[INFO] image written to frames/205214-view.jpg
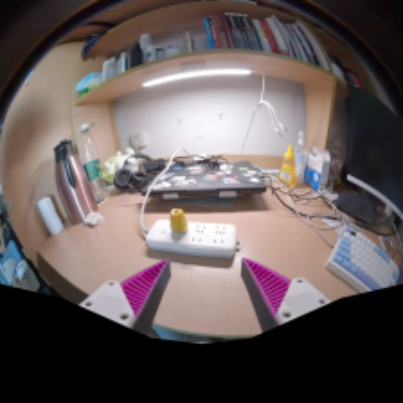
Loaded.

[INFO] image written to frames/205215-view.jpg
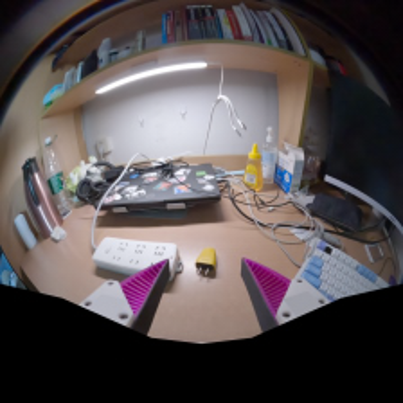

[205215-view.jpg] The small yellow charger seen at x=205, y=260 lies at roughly 25.4cm from the camera.
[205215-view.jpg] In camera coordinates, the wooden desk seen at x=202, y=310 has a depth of 19.5cm.
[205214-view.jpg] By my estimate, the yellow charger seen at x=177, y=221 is 29.4cm from the camera.
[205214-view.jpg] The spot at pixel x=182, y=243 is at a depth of 28.4cm.
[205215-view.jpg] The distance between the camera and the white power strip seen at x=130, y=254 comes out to 26.0cm.
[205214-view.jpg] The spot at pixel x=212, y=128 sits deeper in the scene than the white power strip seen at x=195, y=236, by 45.8cm.
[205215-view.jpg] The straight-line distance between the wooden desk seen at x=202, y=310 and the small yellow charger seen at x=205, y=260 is 8.8cm.
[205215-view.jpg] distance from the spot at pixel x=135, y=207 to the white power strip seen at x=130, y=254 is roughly 14.3cm
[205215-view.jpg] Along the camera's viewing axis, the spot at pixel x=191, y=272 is 26.0cm out.
